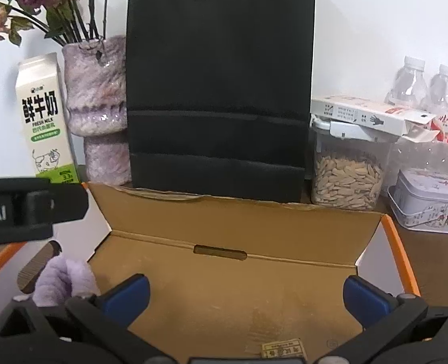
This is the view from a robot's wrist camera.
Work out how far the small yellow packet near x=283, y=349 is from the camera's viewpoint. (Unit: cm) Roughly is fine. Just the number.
19
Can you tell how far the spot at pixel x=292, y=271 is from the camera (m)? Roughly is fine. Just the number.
0.28
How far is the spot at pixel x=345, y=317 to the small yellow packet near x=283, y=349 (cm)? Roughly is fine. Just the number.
7
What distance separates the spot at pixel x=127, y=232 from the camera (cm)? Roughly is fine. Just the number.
34
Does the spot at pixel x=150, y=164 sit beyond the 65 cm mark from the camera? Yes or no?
no
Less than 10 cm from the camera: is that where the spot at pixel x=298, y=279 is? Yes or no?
no
